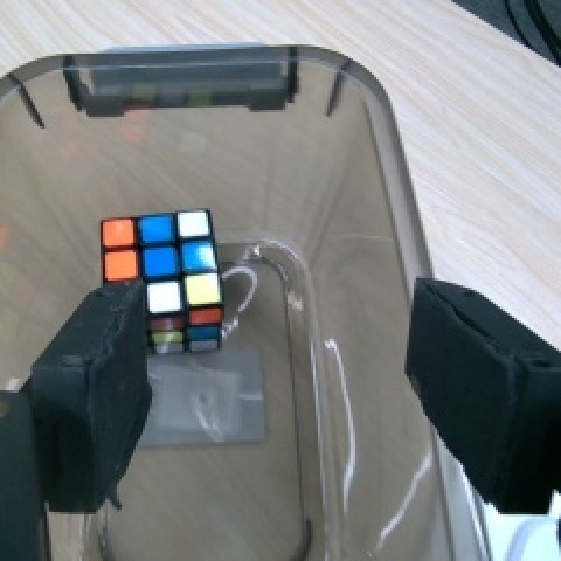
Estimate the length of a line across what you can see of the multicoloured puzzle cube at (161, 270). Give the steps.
Actual span ≈ 7.1 cm
Endpoints: (157, 215), (167, 351)
Span in pixels = sqrt((167 - 157)^2 + (351 - 215)^2) = 136 px
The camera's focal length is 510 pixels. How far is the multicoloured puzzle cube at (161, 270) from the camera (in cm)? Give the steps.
Depth = focal length * actual span / span in pixels = 510 * 7.1 / 136 = 26.6 cm
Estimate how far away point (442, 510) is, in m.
0.134
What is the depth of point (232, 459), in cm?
26.4
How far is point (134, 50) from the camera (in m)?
0.213
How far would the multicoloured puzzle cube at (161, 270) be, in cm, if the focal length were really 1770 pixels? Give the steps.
Depth = focal length * actual span / span in pixels = 1770 * 7.1 / 136 = 92.4 cm
